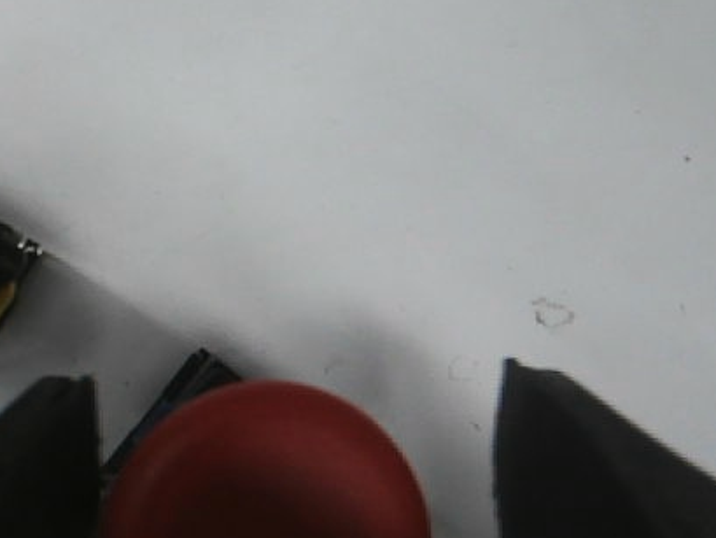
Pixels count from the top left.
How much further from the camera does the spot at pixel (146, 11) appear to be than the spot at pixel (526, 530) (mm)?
Something like 66 mm.

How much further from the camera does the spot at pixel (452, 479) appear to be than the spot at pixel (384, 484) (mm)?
Something like 80 mm.

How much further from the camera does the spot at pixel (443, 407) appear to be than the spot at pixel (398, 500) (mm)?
Something like 81 mm.

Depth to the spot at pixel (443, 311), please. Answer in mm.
Close to 185 mm.

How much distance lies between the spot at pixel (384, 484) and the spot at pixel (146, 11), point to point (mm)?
~119 mm

